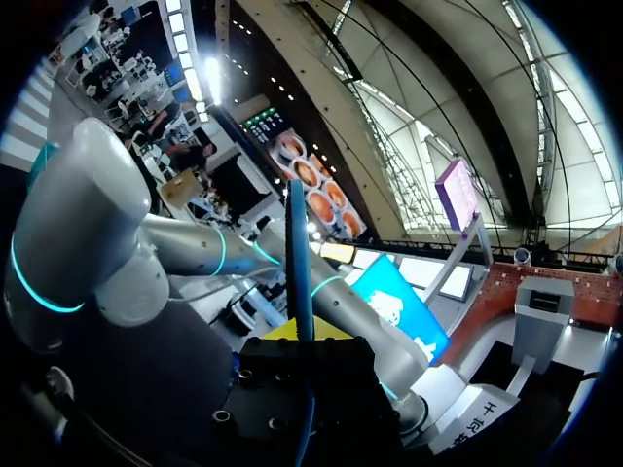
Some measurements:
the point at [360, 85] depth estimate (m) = 4.61
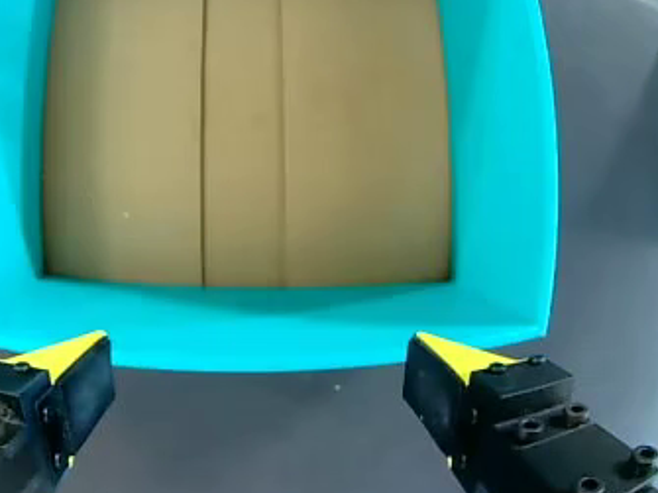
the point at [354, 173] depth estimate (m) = 0.33
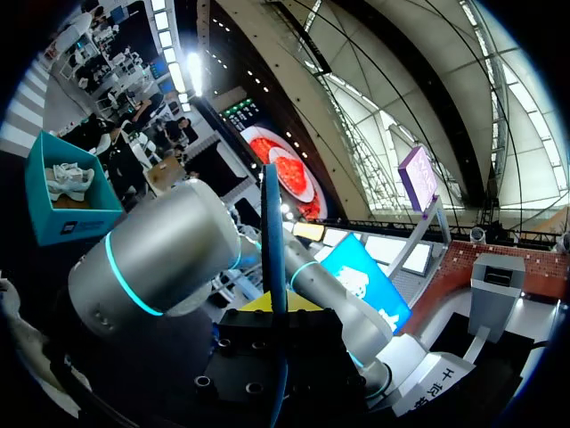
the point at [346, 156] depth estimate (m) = 5.89
